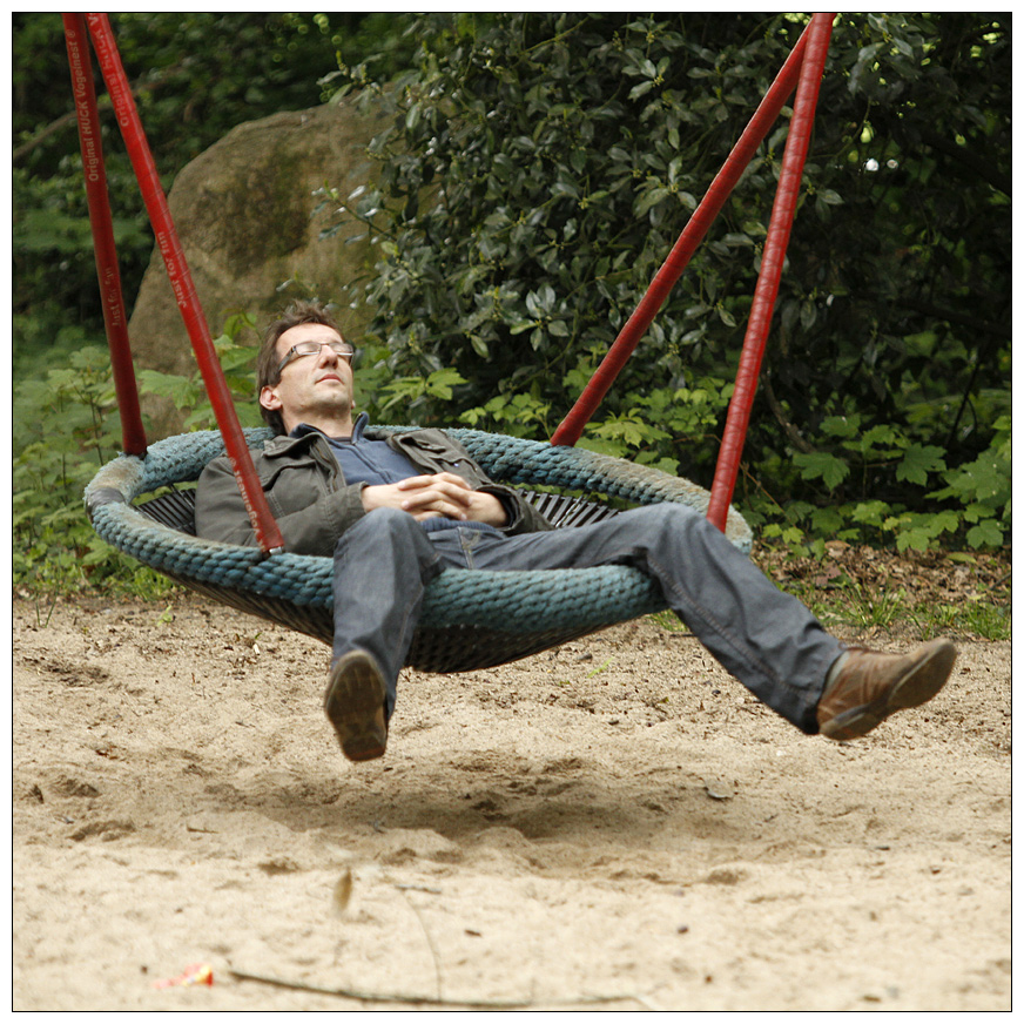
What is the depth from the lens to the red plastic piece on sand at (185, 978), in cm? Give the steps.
Edge pixels: (155, 982), (214, 979)
Actual span parallel to the image plane ≈ 9.4 cm
Apparent span = sqrt((214 - 155)^2 + (982 - 979)^2) = 59 px
Focal length ≈ 3480 px
Depth = focal length * actual span / apparent span = 3480 * 9.4 / 59 = 554.4 cm
